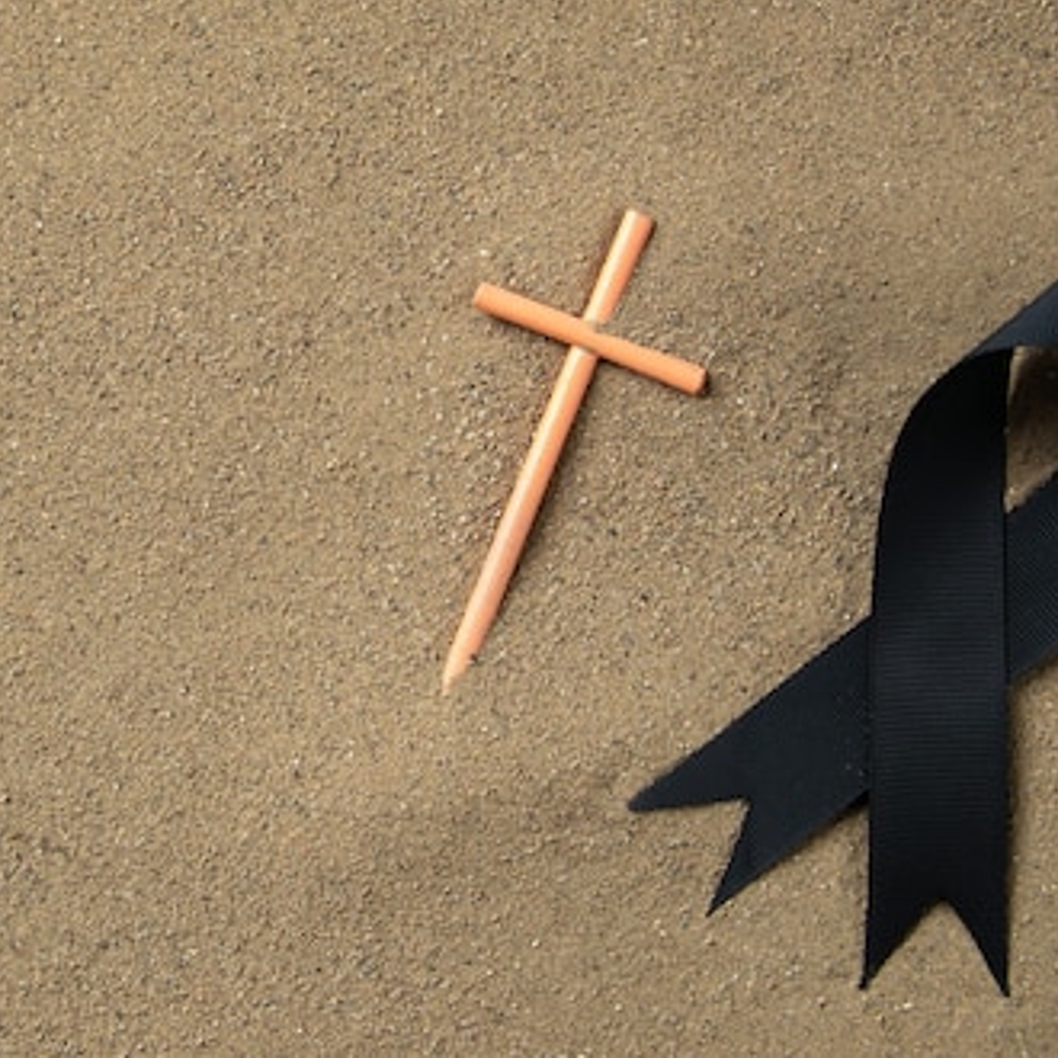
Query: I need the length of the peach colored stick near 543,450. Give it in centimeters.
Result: 9.5 cm, roughly.
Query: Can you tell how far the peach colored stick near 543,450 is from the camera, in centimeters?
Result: Approximately 51.3 cm.
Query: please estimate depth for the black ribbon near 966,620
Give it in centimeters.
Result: Close to 50.6 cm.
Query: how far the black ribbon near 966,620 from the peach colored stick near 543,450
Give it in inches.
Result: Estimated: 3.3 in.
